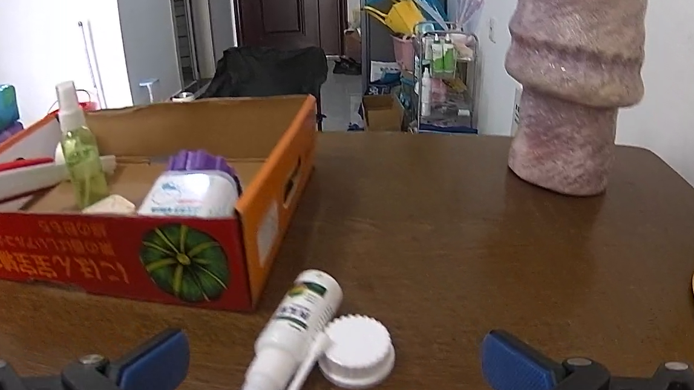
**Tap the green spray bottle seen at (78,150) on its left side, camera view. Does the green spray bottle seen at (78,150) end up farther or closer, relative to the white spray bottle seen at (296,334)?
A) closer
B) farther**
A

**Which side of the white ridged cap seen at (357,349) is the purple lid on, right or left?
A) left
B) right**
A

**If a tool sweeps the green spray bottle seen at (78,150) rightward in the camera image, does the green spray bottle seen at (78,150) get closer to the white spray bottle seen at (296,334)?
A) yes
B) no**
A

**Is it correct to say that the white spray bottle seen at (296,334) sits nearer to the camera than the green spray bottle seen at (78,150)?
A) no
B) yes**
B

